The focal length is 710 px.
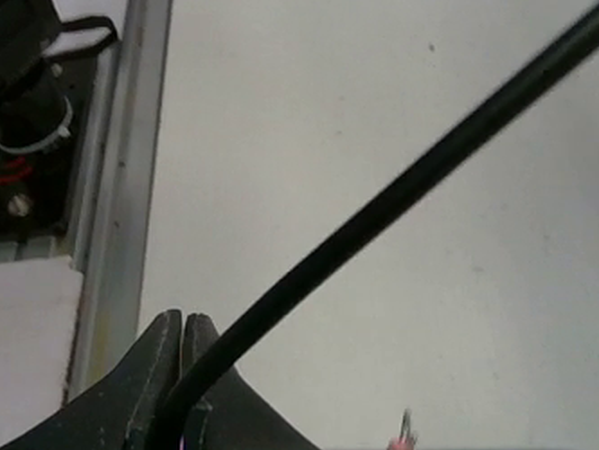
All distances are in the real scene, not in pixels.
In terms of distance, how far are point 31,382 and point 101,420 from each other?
357mm

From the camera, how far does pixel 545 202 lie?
440mm

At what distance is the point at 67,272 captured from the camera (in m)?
0.46

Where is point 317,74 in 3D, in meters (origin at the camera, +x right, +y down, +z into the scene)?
(0.012, -0.113, 0.542)

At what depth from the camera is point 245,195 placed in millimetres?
478

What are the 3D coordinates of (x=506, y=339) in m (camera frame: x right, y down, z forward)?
(0.109, 0.061, 0.388)

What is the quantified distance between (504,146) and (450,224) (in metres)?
0.07

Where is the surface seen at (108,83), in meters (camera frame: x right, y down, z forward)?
(-0.158, -0.117, 0.575)

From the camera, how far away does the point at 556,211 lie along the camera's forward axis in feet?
1.43

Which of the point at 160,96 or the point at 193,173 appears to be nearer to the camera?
the point at 193,173

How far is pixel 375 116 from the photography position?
0.51 metres

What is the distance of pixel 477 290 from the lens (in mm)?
409

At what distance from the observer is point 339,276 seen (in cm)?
42.7

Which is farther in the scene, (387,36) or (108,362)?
(387,36)

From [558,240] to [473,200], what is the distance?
5.4 centimetres

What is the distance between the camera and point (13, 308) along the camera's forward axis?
44.4 centimetres

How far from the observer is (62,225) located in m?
0.48

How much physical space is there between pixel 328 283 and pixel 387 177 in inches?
3.49

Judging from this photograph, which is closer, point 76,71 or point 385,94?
point 385,94

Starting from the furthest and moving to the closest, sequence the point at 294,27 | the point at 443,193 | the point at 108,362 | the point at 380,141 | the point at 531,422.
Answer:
the point at 294,27 > the point at 380,141 > the point at 443,193 > the point at 108,362 > the point at 531,422

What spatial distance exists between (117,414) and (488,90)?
1.501 ft

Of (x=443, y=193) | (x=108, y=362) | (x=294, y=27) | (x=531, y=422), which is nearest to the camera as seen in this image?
(x=531, y=422)

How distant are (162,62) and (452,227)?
0.29 meters
